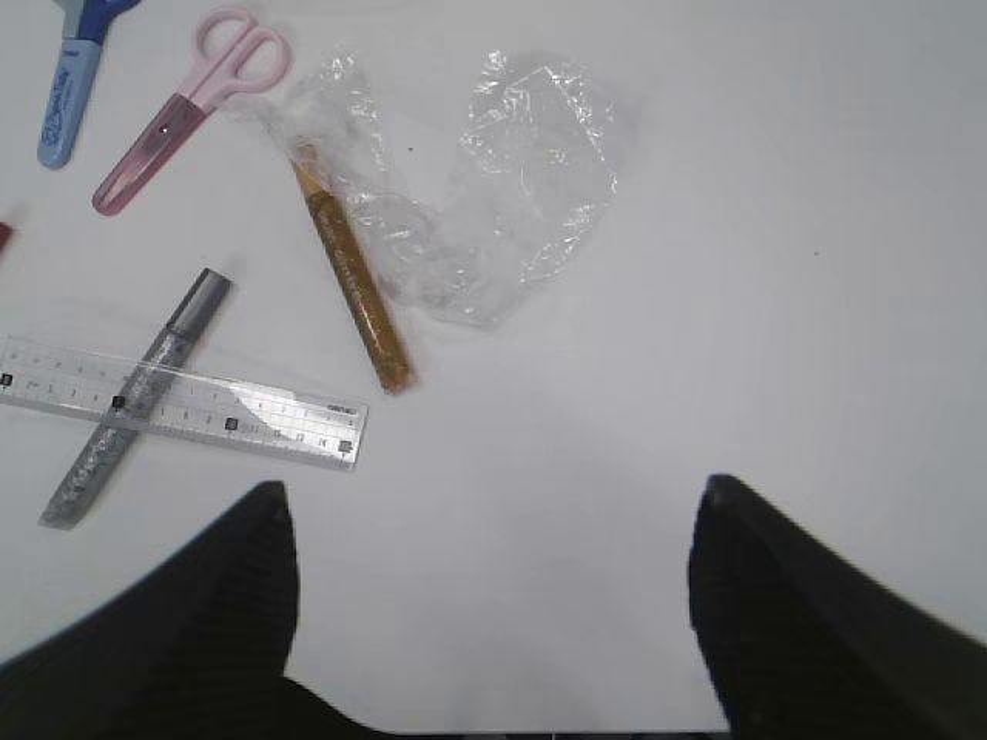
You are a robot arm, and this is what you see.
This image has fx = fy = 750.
Tap the blue scissors at [80, 68] on its side nearest the gold pen at [386, 347]. Does it scoot right or left as the camera sees it?
Answer:
left
Which side edge of the image is the pink scissors at [213, 77] close to, right or left?
Answer:
left
If a loop walks image rows from top to bottom, which of the silver glitter glue pen at [145, 386] or the pink scissors at [213, 77] does it hit first?
Answer:
the pink scissors
To shift a digital zoom from framing the gold pen at [386, 347] to framing the silver glitter glue pen at [145, 386], which horizontal direction must the view pan in the image, right or left?
Answer:
left
Suppose the wrist-camera picture is spun 180 degrees. Of the gold pen at [386, 347] or the pink scissors at [213, 77], which ends up closer to the image's top?
Answer:
the gold pen
In a top-to-bottom list of what's in the photo, would the gold pen at [386, 347] be placed ahead of the blue scissors at [80, 68]?
Answer:
no
